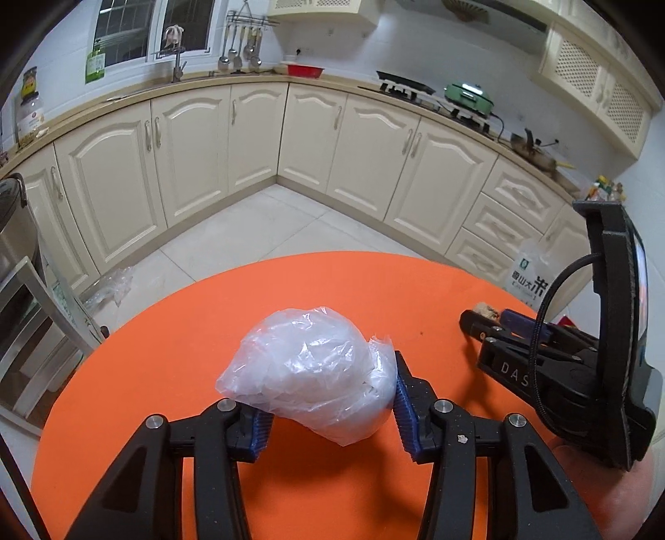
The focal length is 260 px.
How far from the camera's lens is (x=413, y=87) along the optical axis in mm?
980

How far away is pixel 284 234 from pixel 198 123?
73.0 cm

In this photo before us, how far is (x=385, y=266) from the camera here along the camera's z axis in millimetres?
216

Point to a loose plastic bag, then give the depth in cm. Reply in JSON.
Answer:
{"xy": [110, 287], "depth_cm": 86.9}

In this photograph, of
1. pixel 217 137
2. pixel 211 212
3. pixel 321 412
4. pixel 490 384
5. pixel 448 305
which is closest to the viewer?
pixel 321 412

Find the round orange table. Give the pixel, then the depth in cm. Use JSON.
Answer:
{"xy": [200, 332], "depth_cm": 14.8}

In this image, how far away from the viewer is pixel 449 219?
1.175 meters

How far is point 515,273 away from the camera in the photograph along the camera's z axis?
1.032 metres

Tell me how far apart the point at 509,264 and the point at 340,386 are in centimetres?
133.8

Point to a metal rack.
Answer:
(50, 299)

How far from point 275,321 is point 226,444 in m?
0.051

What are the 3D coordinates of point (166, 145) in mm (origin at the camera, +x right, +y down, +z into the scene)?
(-726, -635, 837)

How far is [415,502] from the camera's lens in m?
0.103

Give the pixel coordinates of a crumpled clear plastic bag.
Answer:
(316, 382)

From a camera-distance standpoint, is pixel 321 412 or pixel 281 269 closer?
pixel 321 412

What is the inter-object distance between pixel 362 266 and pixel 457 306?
87 mm

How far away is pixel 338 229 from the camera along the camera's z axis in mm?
1439

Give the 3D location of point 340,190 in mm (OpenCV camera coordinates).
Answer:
(32, -574, 1420)

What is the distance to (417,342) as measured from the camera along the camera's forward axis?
0.172 meters

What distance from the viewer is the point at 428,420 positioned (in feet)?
0.255
